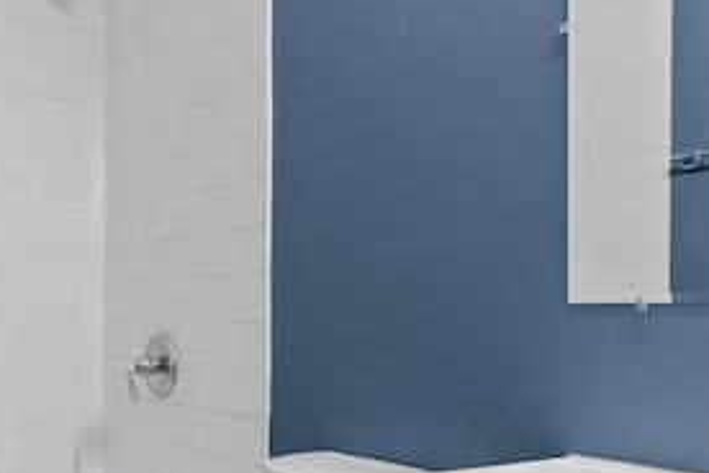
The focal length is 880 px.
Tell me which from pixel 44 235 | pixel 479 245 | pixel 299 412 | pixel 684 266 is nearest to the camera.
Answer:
pixel 684 266

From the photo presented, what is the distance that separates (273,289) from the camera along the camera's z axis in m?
2.05

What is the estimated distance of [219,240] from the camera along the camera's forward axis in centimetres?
222

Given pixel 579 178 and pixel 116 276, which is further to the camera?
pixel 116 276

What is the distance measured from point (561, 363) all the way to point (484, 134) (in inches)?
17.0

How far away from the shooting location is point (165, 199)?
2455 mm

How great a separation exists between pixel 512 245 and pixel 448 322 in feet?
0.62

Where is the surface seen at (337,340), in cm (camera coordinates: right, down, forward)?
(-4, 22, 187)

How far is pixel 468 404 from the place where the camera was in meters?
1.59

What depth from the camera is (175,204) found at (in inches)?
94.8

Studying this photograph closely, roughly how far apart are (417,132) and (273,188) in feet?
1.48

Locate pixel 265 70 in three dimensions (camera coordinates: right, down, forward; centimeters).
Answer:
(-22, -39, 213)

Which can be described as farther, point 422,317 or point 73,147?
point 73,147

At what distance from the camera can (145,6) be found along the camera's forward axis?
2.61 m

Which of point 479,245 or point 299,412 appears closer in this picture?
point 479,245

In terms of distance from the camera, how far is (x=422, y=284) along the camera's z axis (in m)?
1.71

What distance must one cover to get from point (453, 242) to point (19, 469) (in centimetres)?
159

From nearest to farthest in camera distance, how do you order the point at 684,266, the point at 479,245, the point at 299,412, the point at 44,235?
the point at 684,266
the point at 479,245
the point at 299,412
the point at 44,235

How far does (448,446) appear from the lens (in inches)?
63.8

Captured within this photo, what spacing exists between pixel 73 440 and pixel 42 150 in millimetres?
910

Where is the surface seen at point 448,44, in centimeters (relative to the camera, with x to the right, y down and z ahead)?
(16, -34, 172)

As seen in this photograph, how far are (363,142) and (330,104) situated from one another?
0.48ft

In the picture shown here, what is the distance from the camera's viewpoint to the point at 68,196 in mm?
2679
